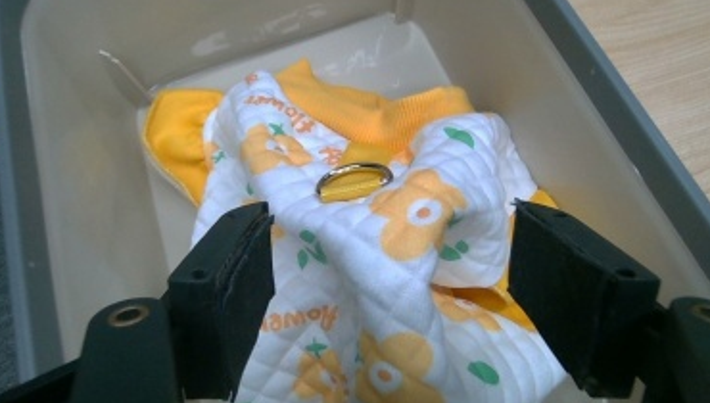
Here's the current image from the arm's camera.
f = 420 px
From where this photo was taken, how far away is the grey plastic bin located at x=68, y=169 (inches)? Roughly 5.9 in from the viewpoint.
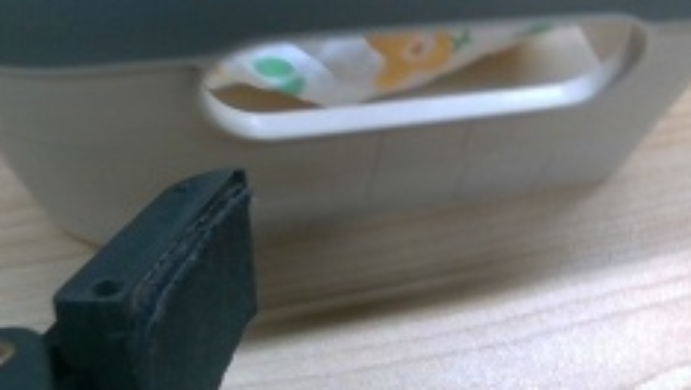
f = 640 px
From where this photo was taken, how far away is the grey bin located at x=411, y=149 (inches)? Roughly 5.7 in from the viewpoint.
